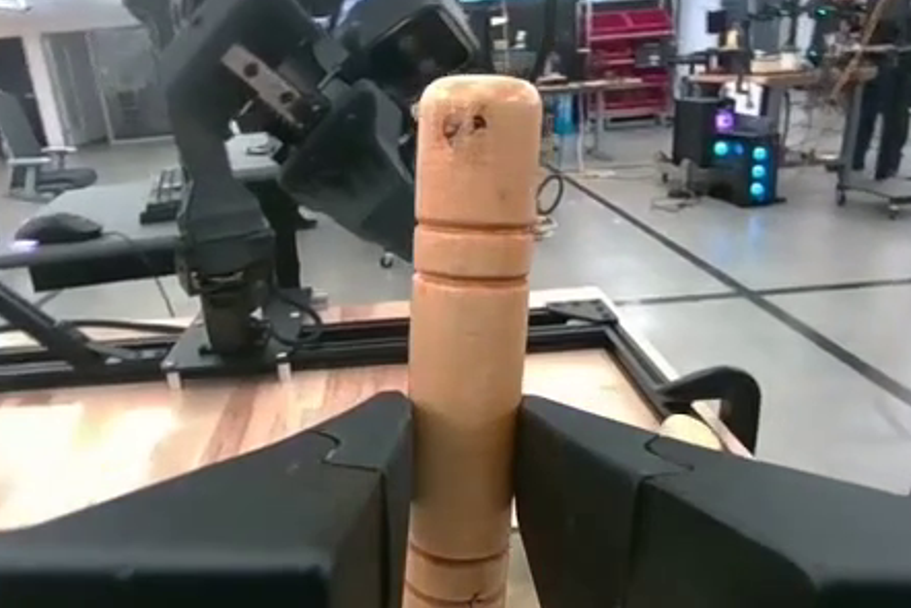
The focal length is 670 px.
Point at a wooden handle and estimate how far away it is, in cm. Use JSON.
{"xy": [477, 153], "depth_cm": 8.7}
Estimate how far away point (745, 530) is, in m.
0.047
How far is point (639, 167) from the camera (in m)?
5.322
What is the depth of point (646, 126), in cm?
531.2
